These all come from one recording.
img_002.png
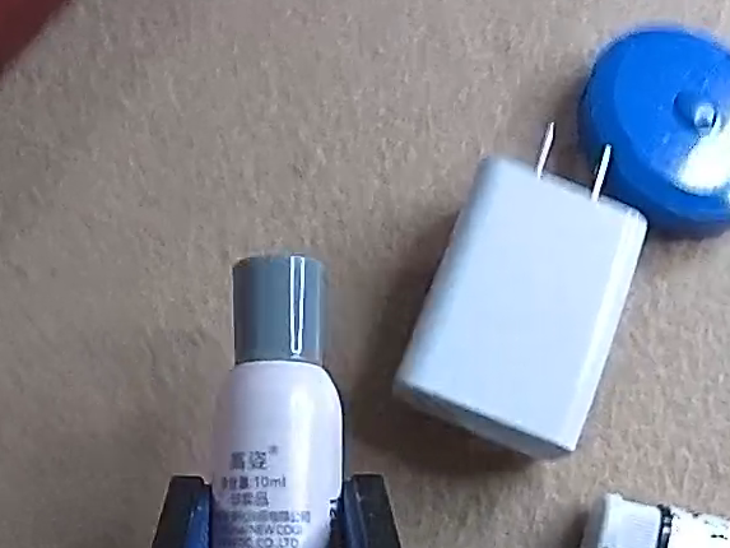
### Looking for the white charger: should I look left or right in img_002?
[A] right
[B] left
A

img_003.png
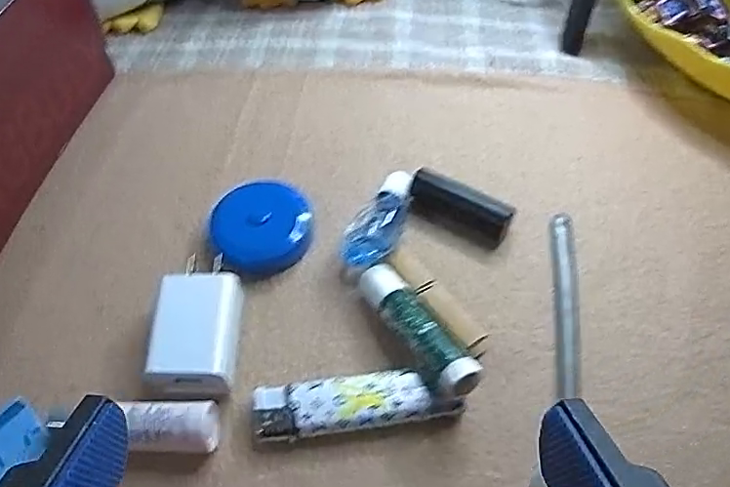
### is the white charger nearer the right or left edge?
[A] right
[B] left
B

